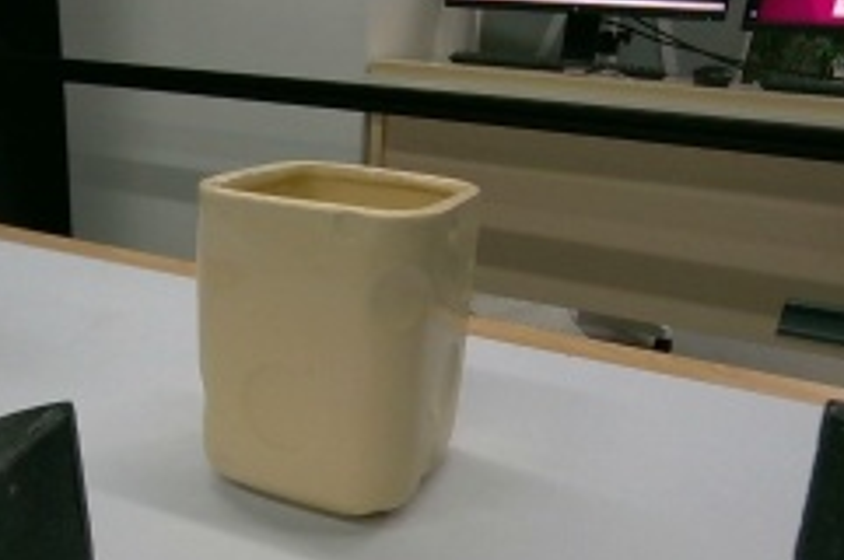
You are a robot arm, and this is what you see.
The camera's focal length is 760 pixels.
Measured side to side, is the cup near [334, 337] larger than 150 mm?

no

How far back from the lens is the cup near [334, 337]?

Maybe 0.232 m.

